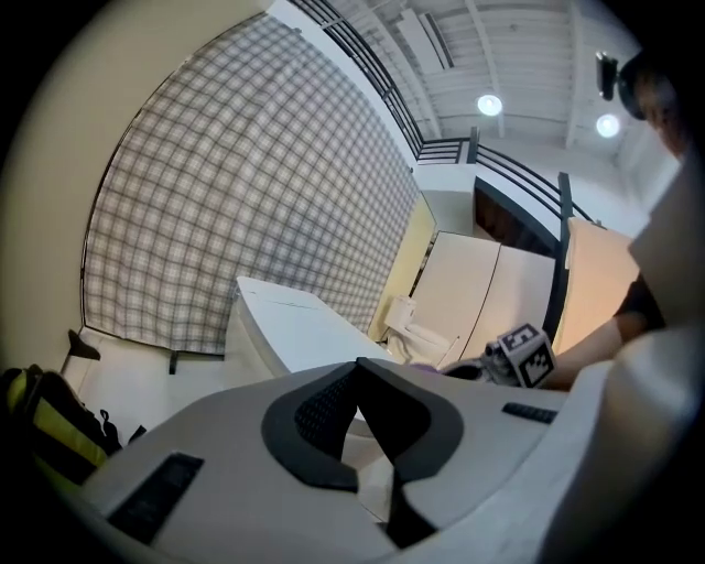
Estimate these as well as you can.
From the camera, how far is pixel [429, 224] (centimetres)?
Roughly 202.7 cm

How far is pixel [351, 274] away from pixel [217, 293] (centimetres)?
Roughly 86.9 cm

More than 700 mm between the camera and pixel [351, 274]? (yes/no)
Yes

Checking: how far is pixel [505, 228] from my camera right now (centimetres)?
Roughly 250.7 cm

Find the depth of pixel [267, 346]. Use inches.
Roughly 12.2 in

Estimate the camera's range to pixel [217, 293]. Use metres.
Roughly 0.613 m

